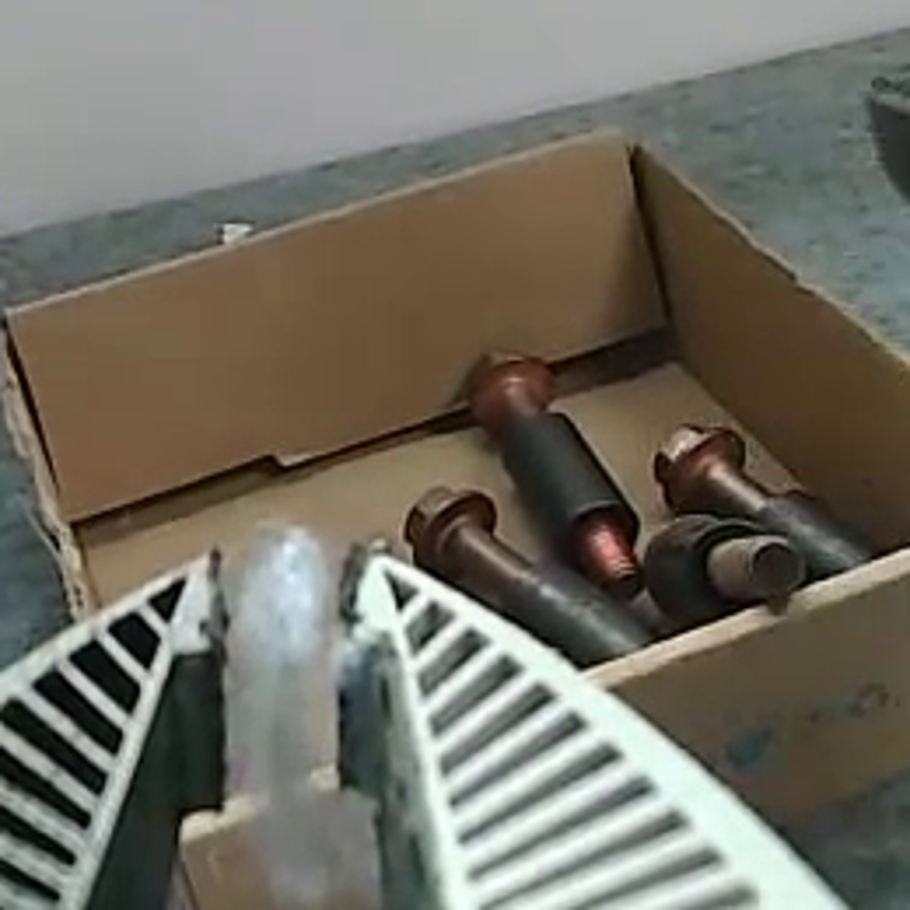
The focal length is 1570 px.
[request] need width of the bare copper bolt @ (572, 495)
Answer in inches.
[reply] around 0.7 in
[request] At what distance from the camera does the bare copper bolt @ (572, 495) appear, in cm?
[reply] around 31.9 cm
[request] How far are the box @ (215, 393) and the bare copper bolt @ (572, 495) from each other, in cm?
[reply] around 8.4 cm
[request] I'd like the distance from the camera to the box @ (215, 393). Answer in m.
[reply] around 0.353 m
